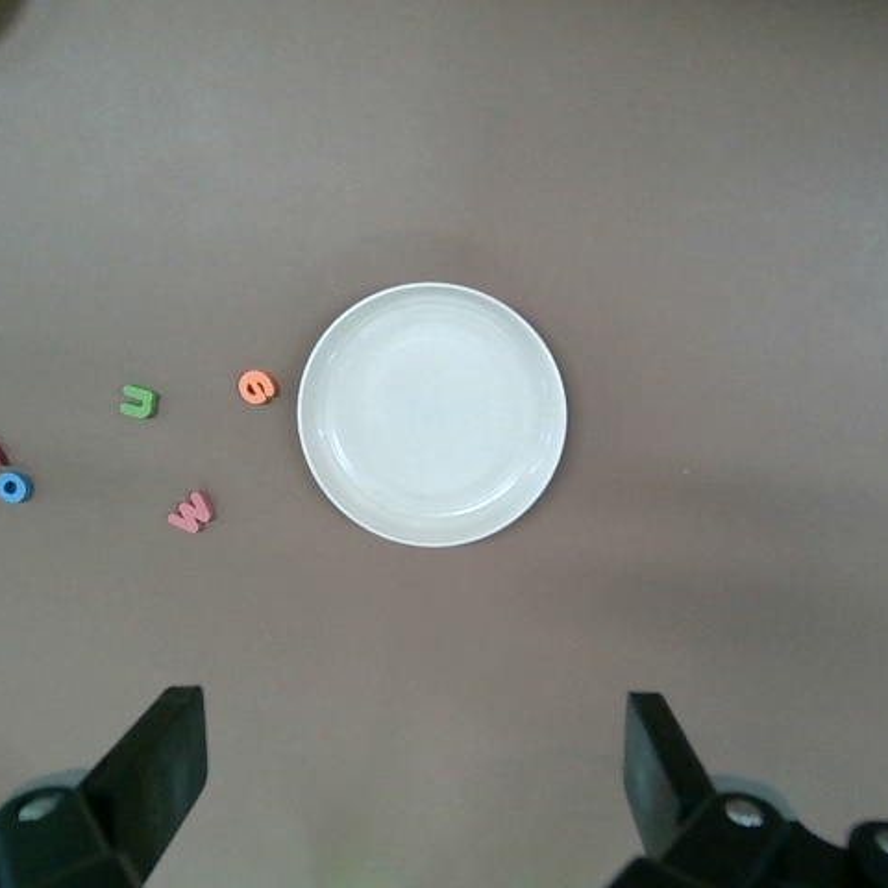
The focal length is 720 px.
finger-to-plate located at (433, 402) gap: 393mm
